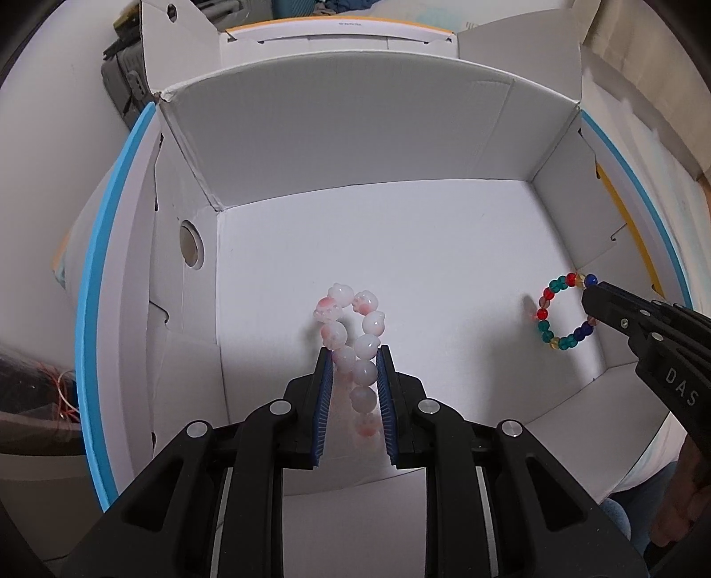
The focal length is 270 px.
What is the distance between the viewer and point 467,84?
0.138 metres

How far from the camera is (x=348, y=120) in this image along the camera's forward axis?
0.159m

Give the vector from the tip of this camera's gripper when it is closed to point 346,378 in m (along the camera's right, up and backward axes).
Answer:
(-0.003, -0.006, 0.006)

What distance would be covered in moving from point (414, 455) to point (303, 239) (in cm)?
17.2

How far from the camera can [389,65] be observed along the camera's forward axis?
12.2 cm

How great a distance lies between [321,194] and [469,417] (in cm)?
20.7

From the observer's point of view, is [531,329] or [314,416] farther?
[531,329]

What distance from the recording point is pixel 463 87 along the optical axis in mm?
140

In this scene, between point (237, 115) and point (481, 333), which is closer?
point (237, 115)

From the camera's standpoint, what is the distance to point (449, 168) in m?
0.221

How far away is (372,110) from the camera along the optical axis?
0.505 ft

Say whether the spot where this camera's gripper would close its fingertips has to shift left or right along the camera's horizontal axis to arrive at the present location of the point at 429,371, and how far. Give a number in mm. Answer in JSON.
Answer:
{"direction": "right", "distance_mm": 52}

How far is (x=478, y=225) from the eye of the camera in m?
0.218

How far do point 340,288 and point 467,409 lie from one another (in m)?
0.122

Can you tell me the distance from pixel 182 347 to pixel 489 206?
267 mm

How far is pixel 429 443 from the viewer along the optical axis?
0.064 m

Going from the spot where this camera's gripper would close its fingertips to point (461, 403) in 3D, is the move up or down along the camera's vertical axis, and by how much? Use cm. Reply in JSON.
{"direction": "down", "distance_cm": 4.2}

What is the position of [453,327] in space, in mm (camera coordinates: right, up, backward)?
(71, -25, -185)

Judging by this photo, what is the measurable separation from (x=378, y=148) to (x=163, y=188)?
0.153 meters

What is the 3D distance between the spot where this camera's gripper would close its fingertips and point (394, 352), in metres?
0.054

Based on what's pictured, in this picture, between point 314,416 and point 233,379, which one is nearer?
point 314,416

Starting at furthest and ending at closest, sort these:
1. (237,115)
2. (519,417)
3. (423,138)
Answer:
1. (423,138)
2. (519,417)
3. (237,115)

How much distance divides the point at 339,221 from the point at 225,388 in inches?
5.91

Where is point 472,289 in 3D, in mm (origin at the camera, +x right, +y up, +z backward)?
(91, 2, -197)

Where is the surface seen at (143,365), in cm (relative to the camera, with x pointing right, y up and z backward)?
(-8.4, -3.0, -8.3)

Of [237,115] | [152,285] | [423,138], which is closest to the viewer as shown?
[152,285]

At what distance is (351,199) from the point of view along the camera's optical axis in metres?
0.218
